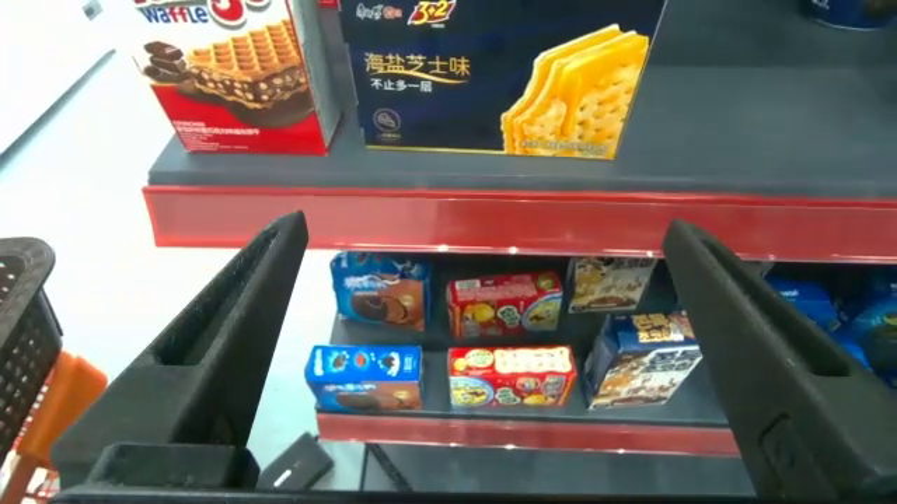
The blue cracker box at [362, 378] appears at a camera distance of 20.3 in.
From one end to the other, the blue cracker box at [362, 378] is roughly 5.1 in.
